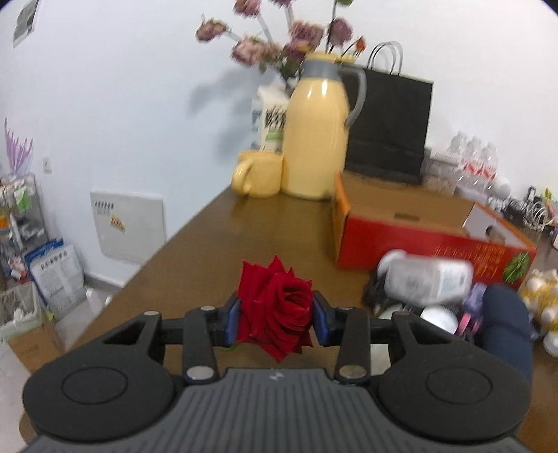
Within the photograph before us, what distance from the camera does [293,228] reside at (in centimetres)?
39.9

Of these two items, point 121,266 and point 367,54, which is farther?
point 121,266

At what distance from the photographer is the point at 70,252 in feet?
3.431

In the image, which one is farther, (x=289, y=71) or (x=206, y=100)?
(x=206, y=100)

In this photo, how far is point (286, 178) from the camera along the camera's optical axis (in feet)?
1.778

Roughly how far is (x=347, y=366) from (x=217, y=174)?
82.3cm

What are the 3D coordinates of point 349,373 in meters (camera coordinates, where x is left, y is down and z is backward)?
(-0.019, 0.037, -0.059)

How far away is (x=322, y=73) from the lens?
446 millimetres

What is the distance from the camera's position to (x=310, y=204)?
0.504 meters

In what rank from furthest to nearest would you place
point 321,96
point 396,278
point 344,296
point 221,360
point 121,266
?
point 121,266, point 321,96, point 344,296, point 396,278, point 221,360

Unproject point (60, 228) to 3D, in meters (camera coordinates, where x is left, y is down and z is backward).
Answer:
(1.219, -0.024, -1.084)

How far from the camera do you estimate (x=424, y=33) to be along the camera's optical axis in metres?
0.511

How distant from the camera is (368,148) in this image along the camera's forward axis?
607mm

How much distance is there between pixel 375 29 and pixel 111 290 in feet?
5.206

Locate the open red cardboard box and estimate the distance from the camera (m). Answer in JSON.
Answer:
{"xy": [412, 240], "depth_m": 0.270}

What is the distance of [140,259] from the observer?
3.376ft

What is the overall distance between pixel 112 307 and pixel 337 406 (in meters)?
0.243

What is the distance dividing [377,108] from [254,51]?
1.076ft

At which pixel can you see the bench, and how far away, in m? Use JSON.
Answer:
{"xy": [244, 240], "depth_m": 0.353}
